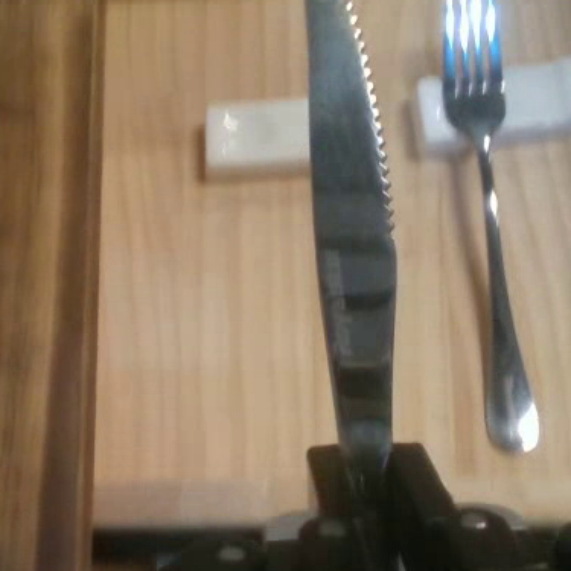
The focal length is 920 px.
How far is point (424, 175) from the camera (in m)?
0.439
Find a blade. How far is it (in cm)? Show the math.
Pixel: (352, 212)
Edges: (316, 230), (390, 224)
Span in the image = sqrt((390 - 316)^2 + (230 - 224)^2) = 74 px
Actual span: about 1.3 cm
Depth = focal length * actual span / span in the image = 920 * 1.3 / 74 = 16.2 cm
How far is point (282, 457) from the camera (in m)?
0.419
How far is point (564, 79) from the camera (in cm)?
42.5
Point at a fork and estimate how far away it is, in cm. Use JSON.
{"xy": [474, 102], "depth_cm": 42.1}
